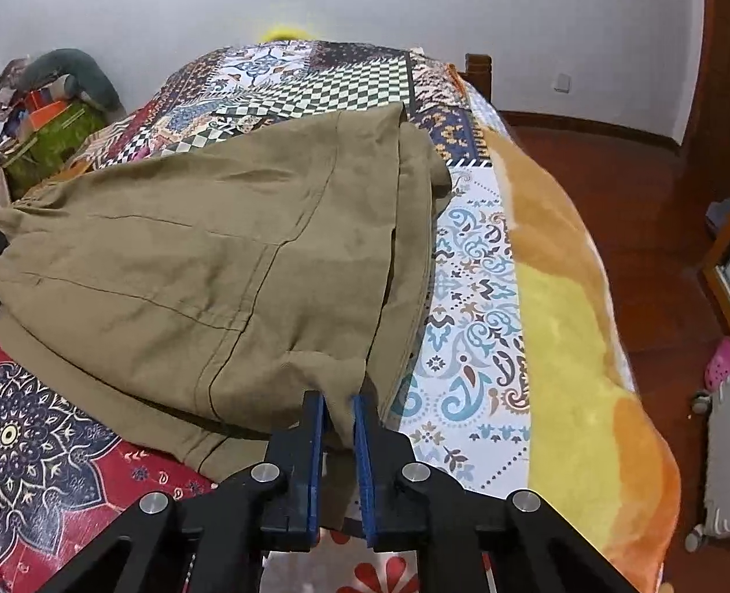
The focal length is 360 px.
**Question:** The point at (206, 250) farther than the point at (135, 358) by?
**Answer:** 4.8 centimetres.

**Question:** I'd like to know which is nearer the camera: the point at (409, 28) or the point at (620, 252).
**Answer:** The point at (620, 252).

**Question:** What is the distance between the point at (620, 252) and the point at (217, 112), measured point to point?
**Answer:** 121.9 centimetres.

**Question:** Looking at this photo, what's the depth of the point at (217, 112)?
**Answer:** 41.3 centimetres.

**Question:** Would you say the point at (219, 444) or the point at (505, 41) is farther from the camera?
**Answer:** The point at (505, 41).

